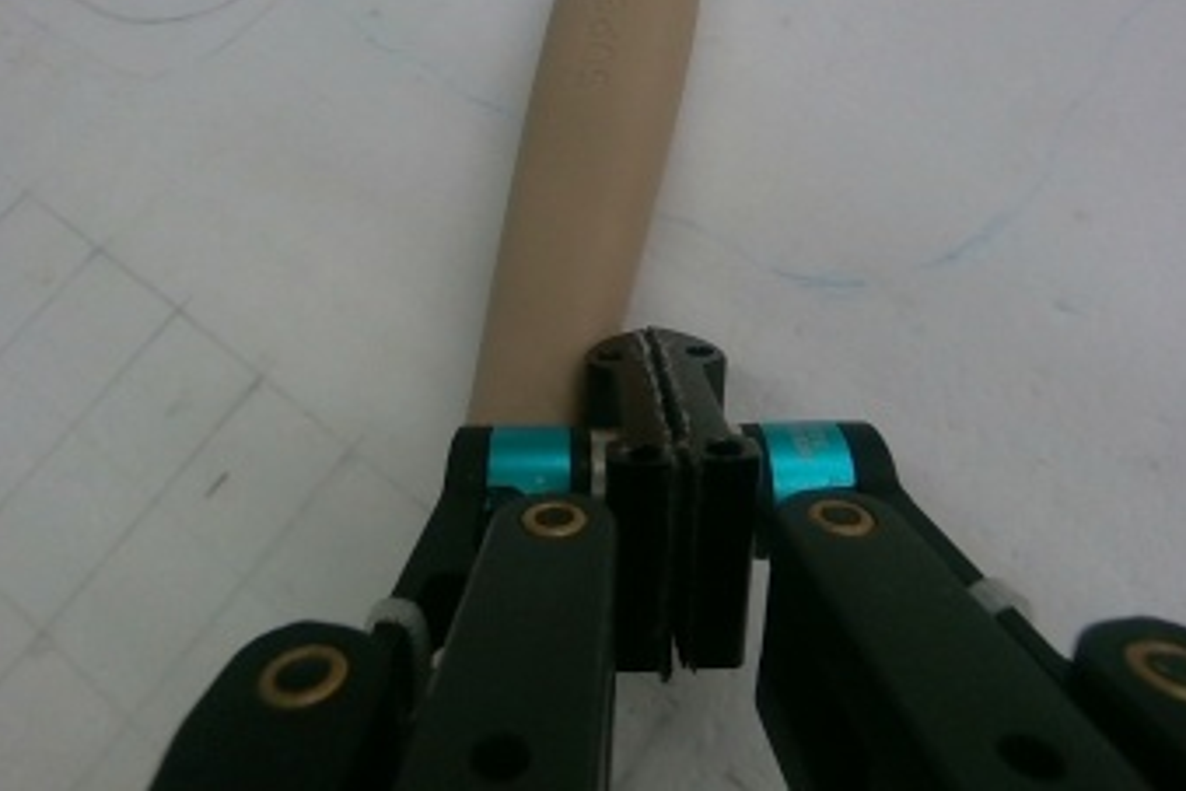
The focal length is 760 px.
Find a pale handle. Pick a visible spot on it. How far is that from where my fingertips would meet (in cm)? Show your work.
Where the fingertips would meet: pixel (630, 428), depth ≈ 11.2 cm
Pale handle: pixel (617, 36), depth ≈ 11.6 cm
Forward = object depth − fingertip depth = 11.6 − 11.2 = 0.4 cm
Right of the fingertips ≈ -0.2 cm
Down from the fingertips ≈ -6.0 cm
Total distance = √(forward² + right² + down²) = √(0.4² + (-0.2)² + (-6.0)²) = 6.0 cm
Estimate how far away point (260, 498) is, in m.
0.109
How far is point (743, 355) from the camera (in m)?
0.114
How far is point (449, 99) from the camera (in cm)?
12.8
